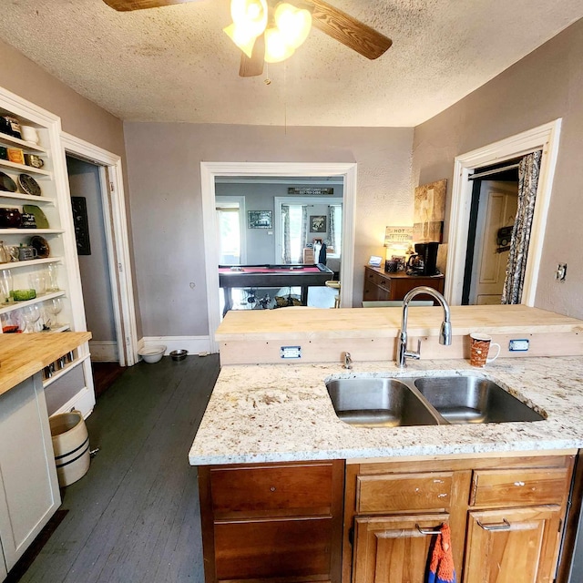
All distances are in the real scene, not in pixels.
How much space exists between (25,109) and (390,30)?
7.43 feet

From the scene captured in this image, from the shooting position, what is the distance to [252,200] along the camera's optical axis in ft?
25.1

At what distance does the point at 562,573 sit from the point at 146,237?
385cm

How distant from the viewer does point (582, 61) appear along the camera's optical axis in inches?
65.0

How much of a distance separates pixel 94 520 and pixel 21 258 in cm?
164

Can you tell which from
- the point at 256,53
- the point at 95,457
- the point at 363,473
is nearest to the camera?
the point at 363,473

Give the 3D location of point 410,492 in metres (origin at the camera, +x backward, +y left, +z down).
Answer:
(-0.98, -0.37, 0.63)

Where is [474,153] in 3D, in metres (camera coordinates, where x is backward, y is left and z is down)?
(-2.52, -1.46, -1.10)

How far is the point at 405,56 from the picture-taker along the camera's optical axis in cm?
204

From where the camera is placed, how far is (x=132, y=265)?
11.3 feet

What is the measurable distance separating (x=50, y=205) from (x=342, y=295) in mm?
2869

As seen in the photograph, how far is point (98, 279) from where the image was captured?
134 inches

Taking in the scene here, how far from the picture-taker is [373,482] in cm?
96

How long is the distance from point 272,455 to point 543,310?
1894 millimetres

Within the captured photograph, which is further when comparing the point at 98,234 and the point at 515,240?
the point at 98,234

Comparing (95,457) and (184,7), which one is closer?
(184,7)

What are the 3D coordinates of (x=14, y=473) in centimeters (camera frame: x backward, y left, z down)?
(-132, 117, 76)

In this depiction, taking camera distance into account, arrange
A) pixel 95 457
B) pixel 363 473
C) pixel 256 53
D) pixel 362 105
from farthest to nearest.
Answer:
pixel 362 105 → pixel 95 457 → pixel 256 53 → pixel 363 473

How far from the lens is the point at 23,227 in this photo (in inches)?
80.4

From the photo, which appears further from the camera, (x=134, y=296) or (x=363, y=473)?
(x=134, y=296)

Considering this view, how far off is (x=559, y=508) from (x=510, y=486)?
204mm

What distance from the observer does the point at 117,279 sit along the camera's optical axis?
3.25 meters

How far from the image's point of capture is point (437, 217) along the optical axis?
119 inches
